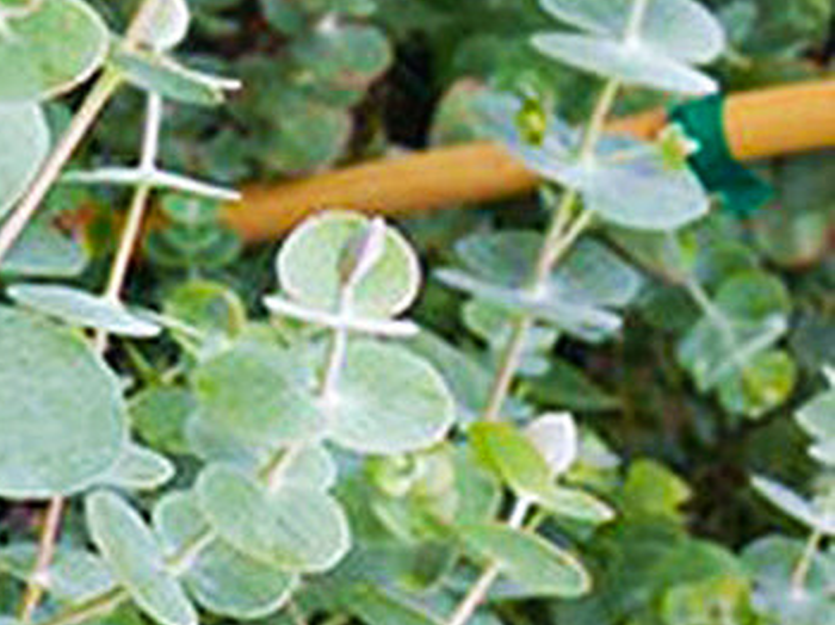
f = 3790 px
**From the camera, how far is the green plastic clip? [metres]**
0.679

